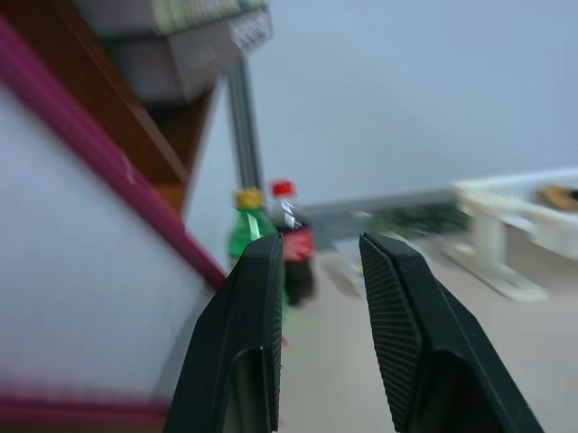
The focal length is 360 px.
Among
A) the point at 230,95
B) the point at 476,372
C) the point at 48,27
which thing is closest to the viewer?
the point at 476,372

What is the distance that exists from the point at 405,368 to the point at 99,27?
165 millimetres

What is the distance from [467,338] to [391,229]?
79.6cm

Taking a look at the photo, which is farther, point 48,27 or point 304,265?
point 304,265

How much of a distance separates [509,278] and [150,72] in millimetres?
465

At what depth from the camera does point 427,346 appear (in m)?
0.059

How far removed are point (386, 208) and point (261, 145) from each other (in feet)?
1.043

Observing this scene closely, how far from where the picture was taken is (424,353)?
5.9cm

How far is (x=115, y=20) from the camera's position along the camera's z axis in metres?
0.142

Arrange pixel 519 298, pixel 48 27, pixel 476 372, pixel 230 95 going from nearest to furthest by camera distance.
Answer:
pixel 476 372, pixel 48 27, pixel 519 298, pixel 230 95

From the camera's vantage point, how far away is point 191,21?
0.586 ft

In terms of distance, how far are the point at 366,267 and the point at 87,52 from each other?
0.145 meters

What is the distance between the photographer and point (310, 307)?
1.453ft

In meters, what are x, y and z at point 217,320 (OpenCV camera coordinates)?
(-0.014, 0.019, 0.066)

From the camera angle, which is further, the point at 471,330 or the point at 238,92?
the point at 238,92

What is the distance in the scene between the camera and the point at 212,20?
0.205 meters

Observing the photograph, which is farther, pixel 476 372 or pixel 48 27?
pixel 48 27

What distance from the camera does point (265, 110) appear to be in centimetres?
76.0

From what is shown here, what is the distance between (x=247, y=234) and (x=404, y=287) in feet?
1.061

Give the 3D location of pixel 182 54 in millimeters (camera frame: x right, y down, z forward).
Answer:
(-53, -81, 174)

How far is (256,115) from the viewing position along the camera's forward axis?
2.503 ft

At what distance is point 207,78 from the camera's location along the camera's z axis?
21.6cm

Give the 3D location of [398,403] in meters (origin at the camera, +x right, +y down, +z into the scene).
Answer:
(0.021, 0.036, 0.069)
